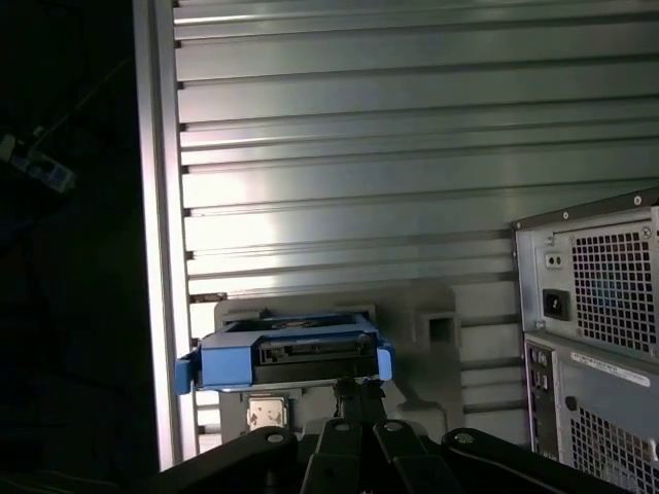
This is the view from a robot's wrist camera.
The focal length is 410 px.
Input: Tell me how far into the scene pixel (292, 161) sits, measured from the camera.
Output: Approx. 374 mm.
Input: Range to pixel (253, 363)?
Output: Approx. 214 mm.
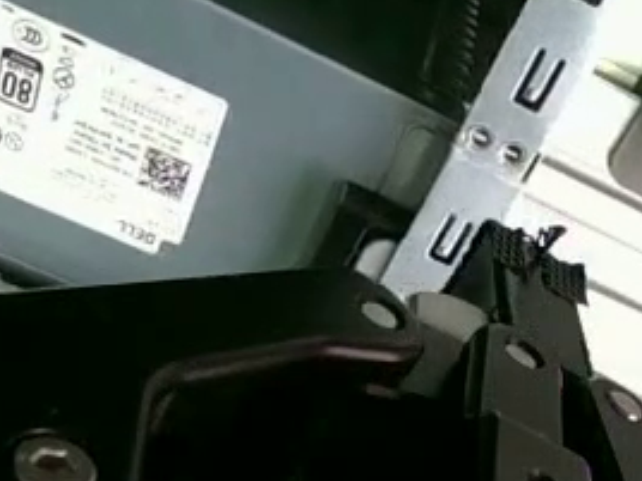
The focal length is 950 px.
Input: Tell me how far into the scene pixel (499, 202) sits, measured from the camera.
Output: Approx. 189 mm.
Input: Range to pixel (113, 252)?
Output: Approx. 228 mm.
